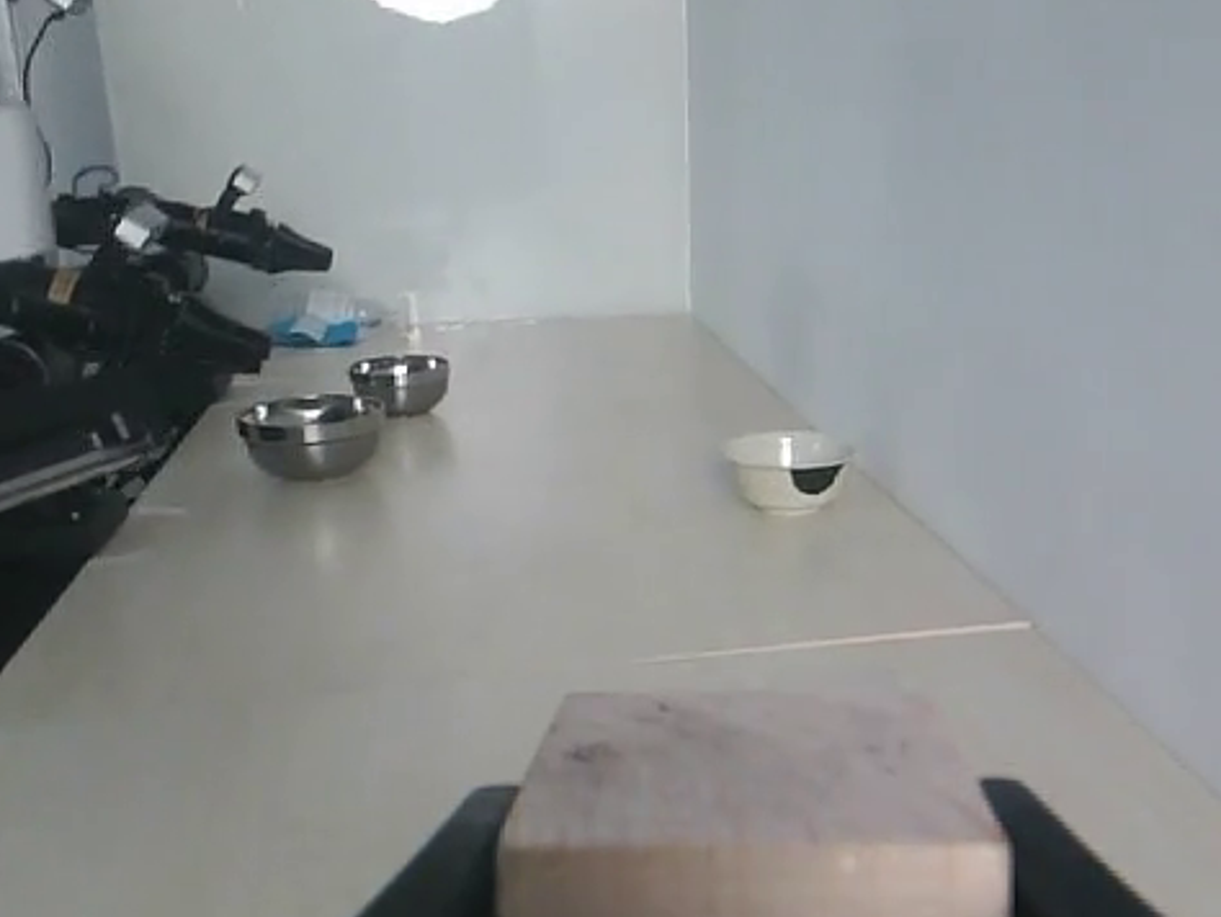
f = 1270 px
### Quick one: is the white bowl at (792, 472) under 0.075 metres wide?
no

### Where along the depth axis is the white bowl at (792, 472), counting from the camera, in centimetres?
I'd estimate 112 centimetres.

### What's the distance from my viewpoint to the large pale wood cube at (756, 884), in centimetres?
Depth: 9 centimetres.

